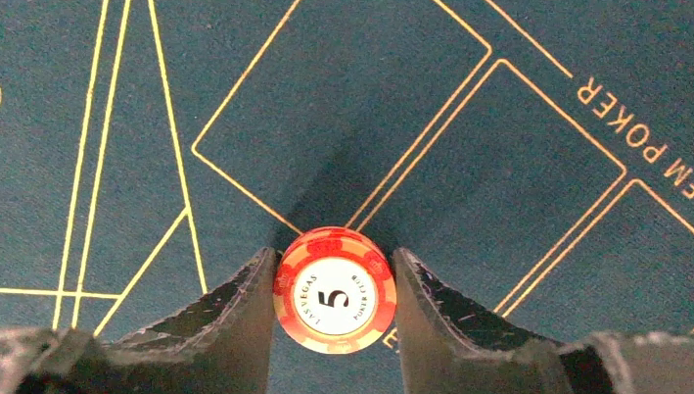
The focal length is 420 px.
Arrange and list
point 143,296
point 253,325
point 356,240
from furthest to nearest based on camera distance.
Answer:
point 143,296, point 356,240, point 253,325

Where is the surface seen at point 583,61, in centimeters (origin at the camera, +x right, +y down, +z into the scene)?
(7.7, -4.4, 14.0)

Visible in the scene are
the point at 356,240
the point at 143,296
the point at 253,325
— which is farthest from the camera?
the point at 143,296

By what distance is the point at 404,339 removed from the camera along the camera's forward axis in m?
0.118

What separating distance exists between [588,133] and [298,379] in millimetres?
138

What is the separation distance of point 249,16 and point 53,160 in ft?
0.280

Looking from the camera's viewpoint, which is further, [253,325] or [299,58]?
[299,58]

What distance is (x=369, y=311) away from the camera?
5.22 inches

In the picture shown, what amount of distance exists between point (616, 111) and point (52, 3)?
0.623ft

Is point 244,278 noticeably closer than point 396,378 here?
Yes

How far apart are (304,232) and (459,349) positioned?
0.091 m

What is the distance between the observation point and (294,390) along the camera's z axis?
0.532ft

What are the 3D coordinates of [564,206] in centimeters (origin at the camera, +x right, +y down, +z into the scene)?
(7.6, 0.3, 14.9)

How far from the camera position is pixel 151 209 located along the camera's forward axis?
149 millimetres

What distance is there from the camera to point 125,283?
154 mm

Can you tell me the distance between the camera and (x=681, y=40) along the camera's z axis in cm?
13.9

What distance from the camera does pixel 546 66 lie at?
0.459 feet

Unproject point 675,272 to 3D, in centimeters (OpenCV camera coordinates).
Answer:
(11.9, 2.8, 15.3)

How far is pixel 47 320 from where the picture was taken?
6.16 inches

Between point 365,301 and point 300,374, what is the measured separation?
0.171 feet

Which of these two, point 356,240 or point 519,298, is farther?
point 519,298

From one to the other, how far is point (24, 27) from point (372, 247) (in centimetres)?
13.6

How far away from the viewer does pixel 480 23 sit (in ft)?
0.451
